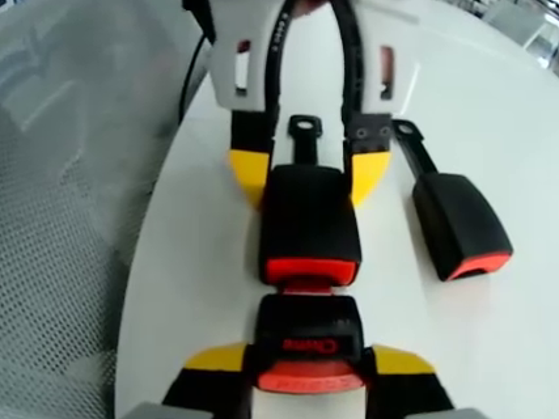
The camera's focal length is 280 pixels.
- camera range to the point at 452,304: 5.3 inches
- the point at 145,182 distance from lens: 8.3 inches
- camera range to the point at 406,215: 6.8 inches
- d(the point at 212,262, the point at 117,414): 4.3 inches
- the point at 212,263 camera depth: 6.1 inches
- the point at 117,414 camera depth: 3.9 inches
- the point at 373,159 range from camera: 5.5 inches
